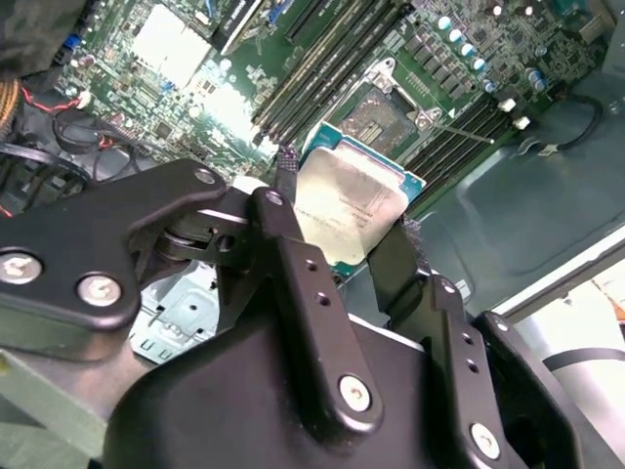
How far away does the socket located at 376,123 sit from the point where this was shot, in inches? No need to be exact. Just the number. Answer: 12
Would you say the surface at 138,344 lies more than 6 in from where the camera is? Yes or no? Answer: yes
From the socket located at 376,123, how far is the cpu located at 347,201, in inches? No need to be exact. Just the number. Answer: 8
what is distance between the surface at 255,393 and the surface at 92,208
[inches] No need to be exact. Just the number. Answer: 2
which is nearer, the surface at 493,292 or the surface at 408,272 Answer: surface at 408,272
